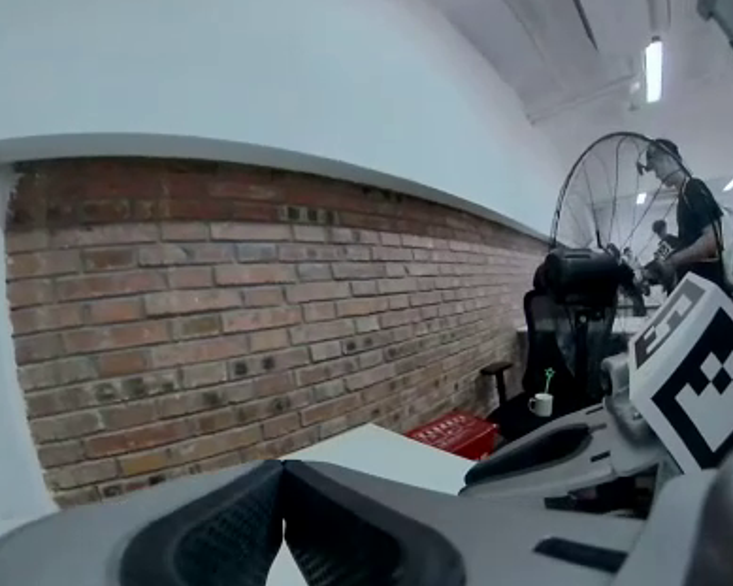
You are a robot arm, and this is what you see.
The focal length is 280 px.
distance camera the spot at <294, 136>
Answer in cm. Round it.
67cm
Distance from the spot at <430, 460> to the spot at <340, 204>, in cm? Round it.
79cm
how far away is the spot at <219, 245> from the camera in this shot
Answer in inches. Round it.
25in
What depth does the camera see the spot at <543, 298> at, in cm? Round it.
162cm
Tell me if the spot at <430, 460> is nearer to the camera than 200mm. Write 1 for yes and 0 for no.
0
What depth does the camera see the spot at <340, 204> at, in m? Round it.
0.95m
